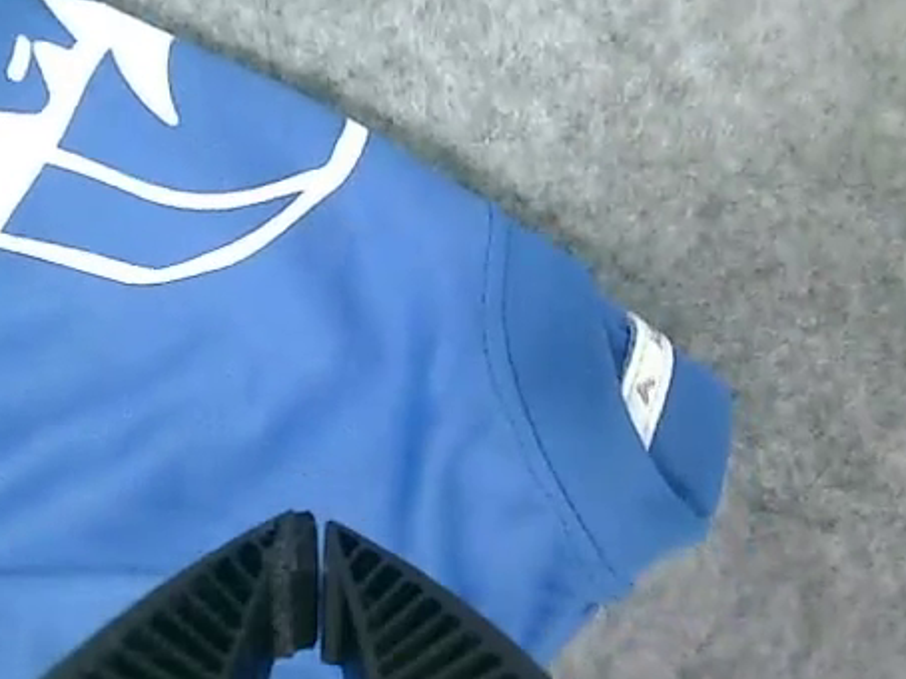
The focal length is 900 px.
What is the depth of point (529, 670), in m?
0.10
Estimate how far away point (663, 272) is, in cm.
21.0
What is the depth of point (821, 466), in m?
0.23
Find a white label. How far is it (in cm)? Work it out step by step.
Pixel: (645, 376)
Opposite edges: (641, 441), (651, 328)
Apparent span = √((651 − 641)² + (441 − 328)²) = 113 px
Actual span ≈ 2.6 cm
Depth = focal length × actual span / apparent span = 900 × 2.6 / 113 = 20.7 cm
